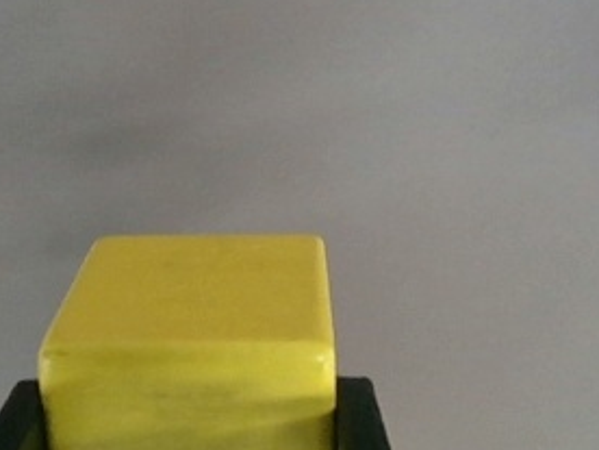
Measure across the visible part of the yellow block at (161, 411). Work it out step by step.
True size ~ 5.0 cm
Opposite edges: (42, 411), (335, 411)
Size in the image = 335 - 42 = 293 px
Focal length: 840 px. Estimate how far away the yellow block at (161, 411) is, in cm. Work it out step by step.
Depth = focal length * true size / size in the image = 840 * 5.0 / 293 = 14.3 cm
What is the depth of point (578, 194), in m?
0.356
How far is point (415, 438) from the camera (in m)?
0.406
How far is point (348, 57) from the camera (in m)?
0.340
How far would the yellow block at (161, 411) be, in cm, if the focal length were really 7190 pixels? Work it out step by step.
Depth = focal length * true size / size in the image = 7190 * 5.0 / 293 = 122.7 cm
